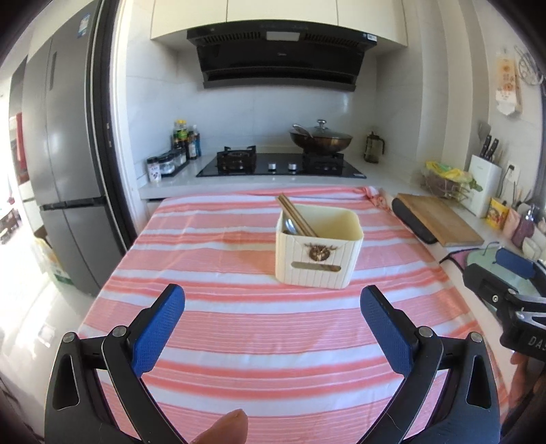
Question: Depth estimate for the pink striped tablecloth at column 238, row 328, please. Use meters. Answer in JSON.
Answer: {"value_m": 0.331}

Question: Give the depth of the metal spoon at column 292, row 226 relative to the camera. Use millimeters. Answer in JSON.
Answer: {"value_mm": 438}

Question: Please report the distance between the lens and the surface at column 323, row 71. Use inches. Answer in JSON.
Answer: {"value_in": 35.2}

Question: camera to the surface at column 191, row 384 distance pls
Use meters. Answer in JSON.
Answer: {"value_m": 0.232}

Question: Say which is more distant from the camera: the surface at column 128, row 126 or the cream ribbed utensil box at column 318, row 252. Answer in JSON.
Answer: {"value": "surface at column 128, row 126"}

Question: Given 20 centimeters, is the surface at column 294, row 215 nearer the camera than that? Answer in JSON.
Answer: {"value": false}

